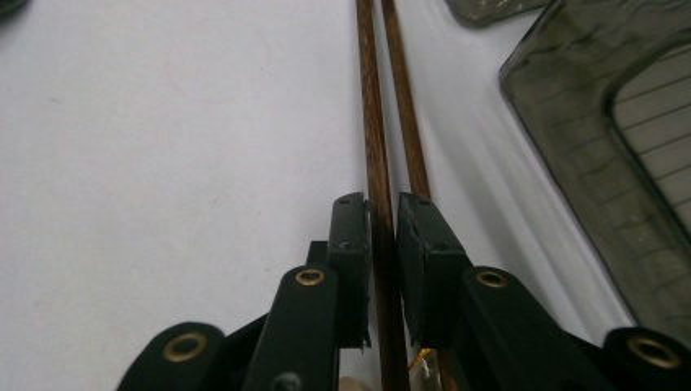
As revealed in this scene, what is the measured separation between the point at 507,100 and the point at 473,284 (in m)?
0.093

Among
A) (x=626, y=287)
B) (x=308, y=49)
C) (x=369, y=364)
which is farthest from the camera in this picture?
(x=308, y=49)

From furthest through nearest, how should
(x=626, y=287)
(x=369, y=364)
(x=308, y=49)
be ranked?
(x=308, y=49) > (x=626, y=287) > (x=369, y=364)

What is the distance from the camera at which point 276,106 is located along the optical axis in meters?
0.129

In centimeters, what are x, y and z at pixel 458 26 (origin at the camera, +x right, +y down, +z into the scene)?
(4.6, -6.8, 14.2)

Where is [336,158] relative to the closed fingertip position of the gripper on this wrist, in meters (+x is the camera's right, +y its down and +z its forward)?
(-0.012, -0.019, 0.010)

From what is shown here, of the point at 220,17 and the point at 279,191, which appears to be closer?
the point at 279,191

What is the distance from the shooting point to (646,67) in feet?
0.268

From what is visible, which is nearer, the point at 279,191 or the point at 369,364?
the point at 369,364

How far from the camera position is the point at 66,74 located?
5.16 inches

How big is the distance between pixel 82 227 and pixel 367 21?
0.125 metres

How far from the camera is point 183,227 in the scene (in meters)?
0.114

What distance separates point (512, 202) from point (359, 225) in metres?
0.067

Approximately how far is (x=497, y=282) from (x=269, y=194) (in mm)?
77

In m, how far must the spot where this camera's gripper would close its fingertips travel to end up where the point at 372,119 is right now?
0.036

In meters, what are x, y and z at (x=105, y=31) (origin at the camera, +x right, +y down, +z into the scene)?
(-0.094, -0.064, 0.137)

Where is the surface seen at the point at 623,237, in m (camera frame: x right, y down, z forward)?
(0.081, 0.012, 0.103)

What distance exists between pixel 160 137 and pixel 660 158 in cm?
17.8

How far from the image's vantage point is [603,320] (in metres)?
0.109

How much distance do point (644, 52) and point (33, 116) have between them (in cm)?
18.5

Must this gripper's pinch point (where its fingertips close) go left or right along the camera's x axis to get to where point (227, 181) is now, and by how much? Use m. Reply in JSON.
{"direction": "left", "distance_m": 0.049}

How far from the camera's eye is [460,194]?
12.0 centimetres

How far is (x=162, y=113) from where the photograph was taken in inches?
5.00

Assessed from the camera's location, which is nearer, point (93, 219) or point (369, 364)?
point (369, 364)

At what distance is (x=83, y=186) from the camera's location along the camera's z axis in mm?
118

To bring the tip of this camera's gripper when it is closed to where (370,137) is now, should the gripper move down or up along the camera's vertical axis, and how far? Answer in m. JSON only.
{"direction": "up", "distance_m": 0.027}

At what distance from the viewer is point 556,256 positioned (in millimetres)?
115
